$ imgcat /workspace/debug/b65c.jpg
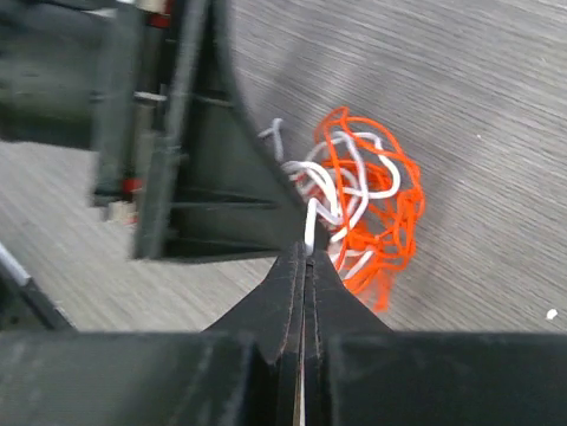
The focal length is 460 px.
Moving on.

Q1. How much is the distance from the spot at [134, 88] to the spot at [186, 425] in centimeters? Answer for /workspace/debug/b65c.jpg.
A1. 16 centimetres.

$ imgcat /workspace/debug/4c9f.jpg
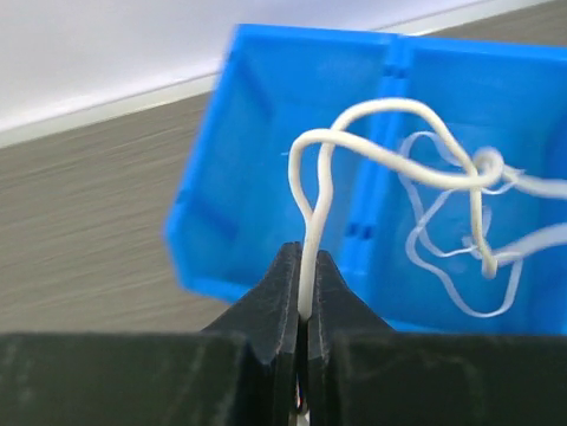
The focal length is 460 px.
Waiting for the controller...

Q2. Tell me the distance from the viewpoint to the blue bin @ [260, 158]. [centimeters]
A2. 48 centimetres.

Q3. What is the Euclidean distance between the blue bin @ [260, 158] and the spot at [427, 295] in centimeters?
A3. 21 centimetres.

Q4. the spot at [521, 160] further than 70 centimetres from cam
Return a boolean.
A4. False

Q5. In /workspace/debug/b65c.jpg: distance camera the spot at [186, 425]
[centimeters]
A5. 3 centimetres.

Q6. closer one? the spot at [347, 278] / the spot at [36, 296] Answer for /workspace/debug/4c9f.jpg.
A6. The spot at [347, 278].

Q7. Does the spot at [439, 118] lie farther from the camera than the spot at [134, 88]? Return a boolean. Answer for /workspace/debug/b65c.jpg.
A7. True

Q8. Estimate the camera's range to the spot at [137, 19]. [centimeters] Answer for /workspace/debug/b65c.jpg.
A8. 16 centimetres.

